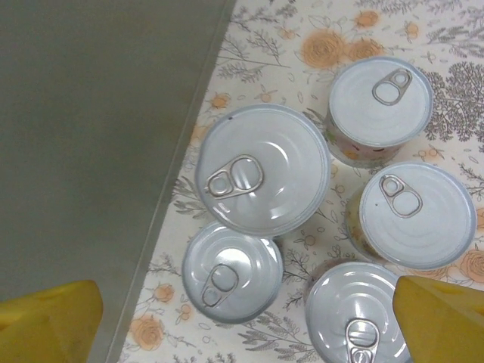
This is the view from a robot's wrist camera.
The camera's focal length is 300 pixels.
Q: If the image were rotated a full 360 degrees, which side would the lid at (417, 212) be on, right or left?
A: Right
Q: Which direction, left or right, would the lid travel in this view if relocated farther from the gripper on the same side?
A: Right
